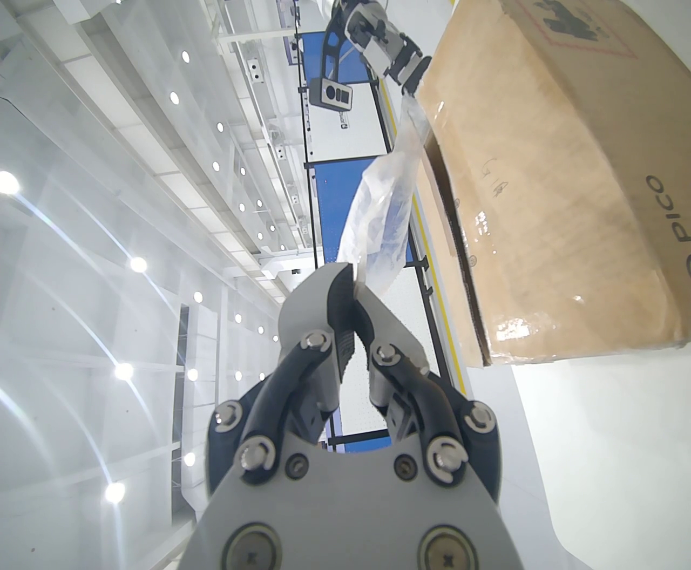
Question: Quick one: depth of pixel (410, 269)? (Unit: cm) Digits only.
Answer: 260.3

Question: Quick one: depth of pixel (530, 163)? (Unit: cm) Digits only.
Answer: 16.4

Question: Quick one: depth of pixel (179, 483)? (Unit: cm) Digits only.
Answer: 455.9

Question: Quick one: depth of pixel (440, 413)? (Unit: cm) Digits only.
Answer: 6.9

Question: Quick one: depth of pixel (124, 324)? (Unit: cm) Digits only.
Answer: 417.8

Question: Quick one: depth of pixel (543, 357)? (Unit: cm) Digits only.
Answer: 15.8

